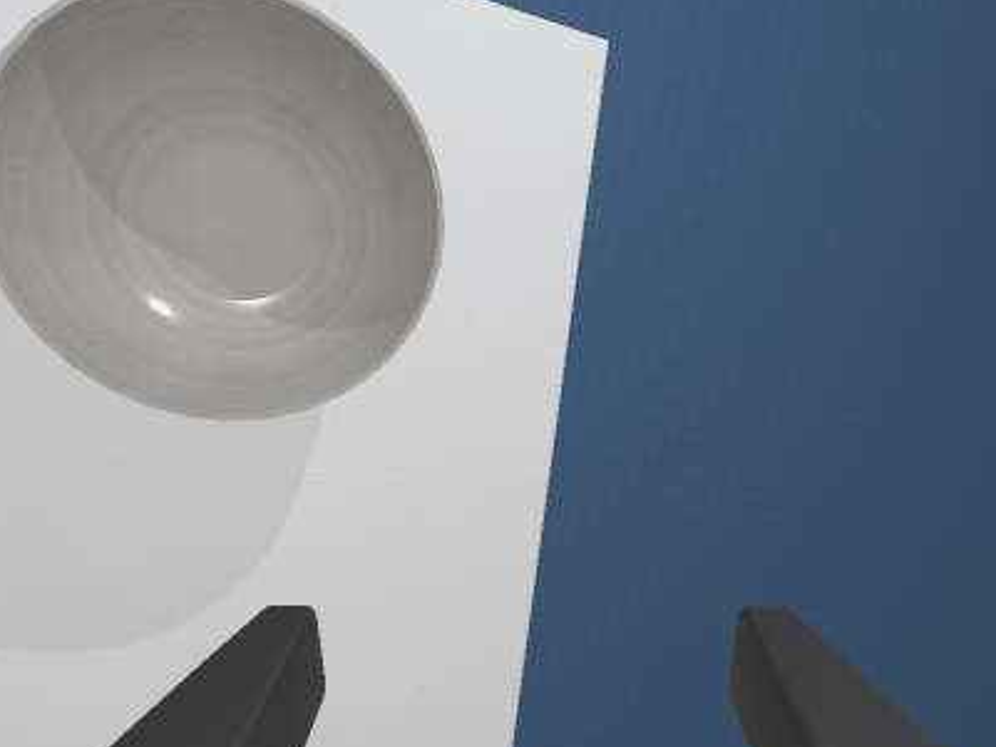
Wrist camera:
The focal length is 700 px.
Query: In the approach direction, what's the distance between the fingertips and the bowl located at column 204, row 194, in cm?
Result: 29.5 cm
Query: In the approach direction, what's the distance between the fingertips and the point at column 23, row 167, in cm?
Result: 23.7 cm
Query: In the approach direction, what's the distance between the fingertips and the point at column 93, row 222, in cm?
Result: 26.3 cm
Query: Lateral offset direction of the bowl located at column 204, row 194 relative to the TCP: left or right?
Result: Left
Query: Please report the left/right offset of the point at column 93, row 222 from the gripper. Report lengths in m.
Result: 0.211 m to the left
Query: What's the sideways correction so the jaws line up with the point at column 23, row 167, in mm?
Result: 219 mm to the left
